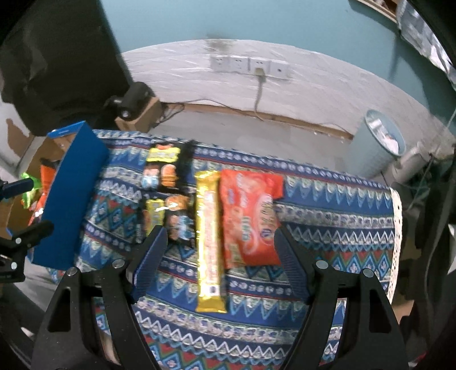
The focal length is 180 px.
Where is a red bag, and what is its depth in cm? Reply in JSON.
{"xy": [248, 219], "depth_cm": 23.6}
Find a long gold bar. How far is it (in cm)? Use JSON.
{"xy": [209, 242], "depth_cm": 23.5}
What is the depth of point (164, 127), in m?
0.897
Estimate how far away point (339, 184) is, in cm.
26.1
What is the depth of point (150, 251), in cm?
8.4
